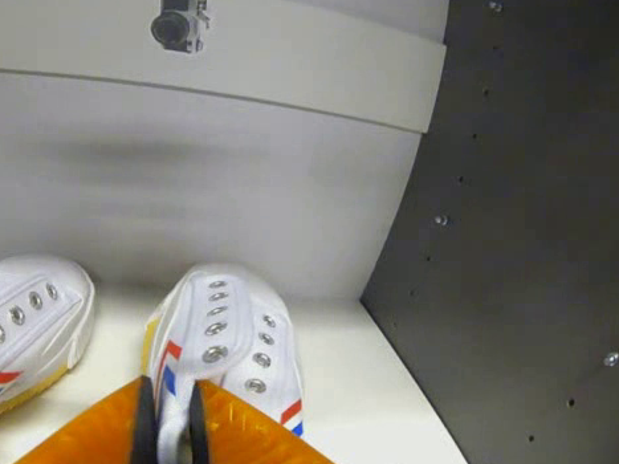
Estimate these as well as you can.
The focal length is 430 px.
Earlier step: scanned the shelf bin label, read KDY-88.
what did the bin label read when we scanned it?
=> KDY-88
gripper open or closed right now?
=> closed, or nearly so, on a shoe
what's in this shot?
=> An orange-fingered gripper is at a pair of white sneakers with red and blue stripes on a white shelf, with a dark perforated side panel on the right.
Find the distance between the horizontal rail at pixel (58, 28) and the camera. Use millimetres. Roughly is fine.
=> 190
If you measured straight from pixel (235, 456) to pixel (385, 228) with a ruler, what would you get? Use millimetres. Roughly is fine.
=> 245
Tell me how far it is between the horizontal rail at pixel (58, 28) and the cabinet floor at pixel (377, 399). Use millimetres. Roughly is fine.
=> 306
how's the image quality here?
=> Evenly lit and usable, but a bit soft, with blur around the gripper tips.
